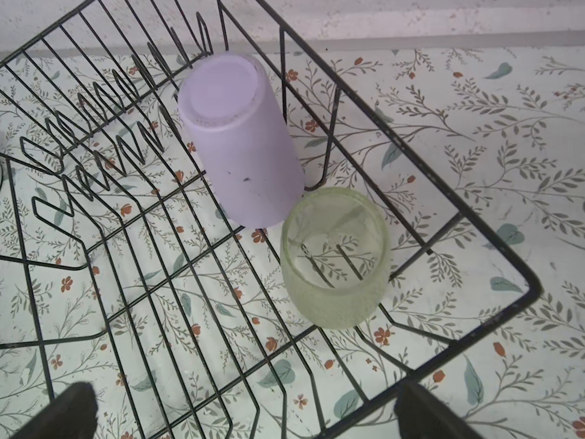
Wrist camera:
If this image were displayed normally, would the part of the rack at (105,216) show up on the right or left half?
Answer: Left.
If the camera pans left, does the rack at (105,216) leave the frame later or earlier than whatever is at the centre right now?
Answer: Later.
